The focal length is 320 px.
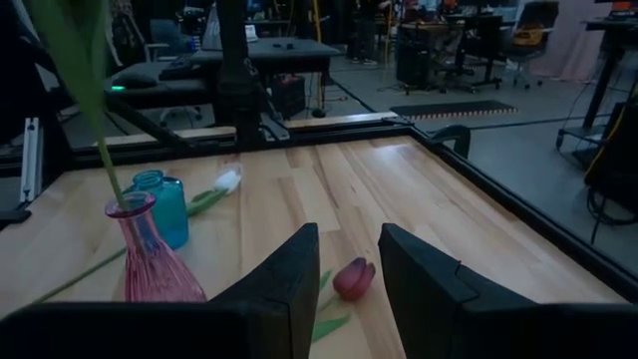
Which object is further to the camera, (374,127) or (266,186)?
(374,127)

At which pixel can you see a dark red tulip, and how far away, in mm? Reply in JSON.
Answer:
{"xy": [354, 278], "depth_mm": 328}

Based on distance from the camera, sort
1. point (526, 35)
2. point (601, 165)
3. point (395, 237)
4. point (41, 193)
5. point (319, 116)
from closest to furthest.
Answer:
point (395, 237)
point (41, 193)
point (319, 116)
point (601, 165)
point (526, 35)

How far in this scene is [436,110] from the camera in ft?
11.54

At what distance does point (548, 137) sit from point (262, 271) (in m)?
3.46

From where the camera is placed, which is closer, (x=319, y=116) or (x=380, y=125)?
(x=380, y=125)

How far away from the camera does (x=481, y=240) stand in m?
0.41

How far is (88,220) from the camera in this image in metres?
0.47

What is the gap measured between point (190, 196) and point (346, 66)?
5.10 metres

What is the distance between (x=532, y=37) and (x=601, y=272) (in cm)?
454.9

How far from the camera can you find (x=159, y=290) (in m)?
0.26

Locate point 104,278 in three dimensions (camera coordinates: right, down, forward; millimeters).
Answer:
(-249, 111, 366)

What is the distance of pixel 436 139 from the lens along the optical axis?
667mm

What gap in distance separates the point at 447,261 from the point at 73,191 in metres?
0.64

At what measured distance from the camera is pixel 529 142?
277.1 centimetres

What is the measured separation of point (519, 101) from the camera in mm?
3770

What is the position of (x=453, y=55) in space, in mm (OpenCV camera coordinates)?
(1738, -1670, 4276)

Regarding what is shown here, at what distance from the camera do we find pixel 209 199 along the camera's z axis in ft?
1.62
